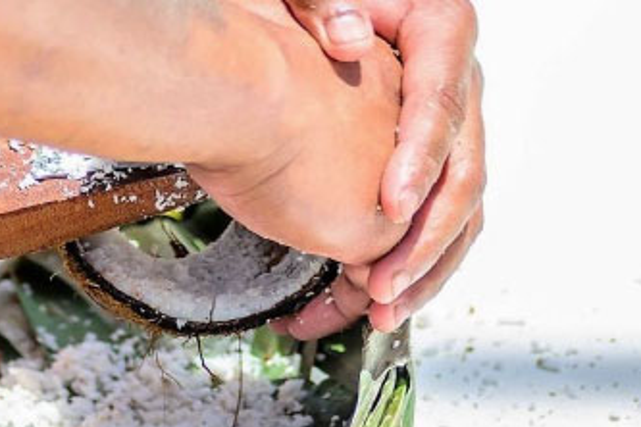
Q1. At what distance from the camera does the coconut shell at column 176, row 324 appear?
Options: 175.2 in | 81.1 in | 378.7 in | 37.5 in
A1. 37.5 in

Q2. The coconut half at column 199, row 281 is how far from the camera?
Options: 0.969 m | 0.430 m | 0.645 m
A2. 0.969 m

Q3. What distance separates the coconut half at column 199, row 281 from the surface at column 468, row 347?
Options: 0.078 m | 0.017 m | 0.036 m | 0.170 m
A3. 0.170 m

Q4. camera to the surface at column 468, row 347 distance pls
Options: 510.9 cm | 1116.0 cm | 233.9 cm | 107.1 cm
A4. 107.1 cm

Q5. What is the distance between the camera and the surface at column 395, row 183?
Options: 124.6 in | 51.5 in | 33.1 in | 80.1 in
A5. 33.1 in

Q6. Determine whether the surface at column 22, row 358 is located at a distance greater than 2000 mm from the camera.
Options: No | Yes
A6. No

